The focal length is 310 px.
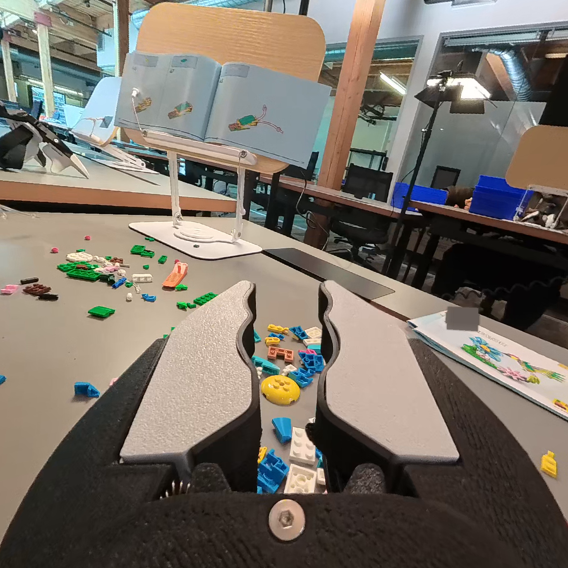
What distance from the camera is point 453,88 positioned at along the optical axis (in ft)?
4.691

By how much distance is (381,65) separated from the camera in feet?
13.233

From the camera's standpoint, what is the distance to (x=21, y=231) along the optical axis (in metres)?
0.475

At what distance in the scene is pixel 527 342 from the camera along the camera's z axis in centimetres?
43.9

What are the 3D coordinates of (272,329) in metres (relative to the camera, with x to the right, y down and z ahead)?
(-0.012, 0.050, 0.333)

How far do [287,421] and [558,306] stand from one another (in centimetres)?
427.0

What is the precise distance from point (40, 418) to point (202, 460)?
7.24 inches

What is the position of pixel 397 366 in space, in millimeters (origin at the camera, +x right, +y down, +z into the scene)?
(30, 22, 81)

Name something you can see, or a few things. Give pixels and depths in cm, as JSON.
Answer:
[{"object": "white stand", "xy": [195, 241], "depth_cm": 58.6}, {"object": "yellow dome", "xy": [280, 389], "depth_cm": 23.8}, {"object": "open instruction book", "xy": [219, 108], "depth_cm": 52.4}, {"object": "booklet", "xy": [513, 366], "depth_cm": 35.0}, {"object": "orange separator", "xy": [174, 275], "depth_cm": 41.6}]

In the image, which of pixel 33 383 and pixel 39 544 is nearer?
pixel 39 544

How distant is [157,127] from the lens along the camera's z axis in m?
0.560

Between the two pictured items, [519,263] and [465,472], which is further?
[519,263]

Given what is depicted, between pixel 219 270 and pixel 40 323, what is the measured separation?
0.241 meters

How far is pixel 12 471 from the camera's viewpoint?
154 millimetres

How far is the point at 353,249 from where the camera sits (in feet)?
9.919

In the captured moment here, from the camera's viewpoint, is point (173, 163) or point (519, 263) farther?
point (519, 263)

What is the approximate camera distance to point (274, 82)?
1.651 ft

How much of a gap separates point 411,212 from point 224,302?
1.943m
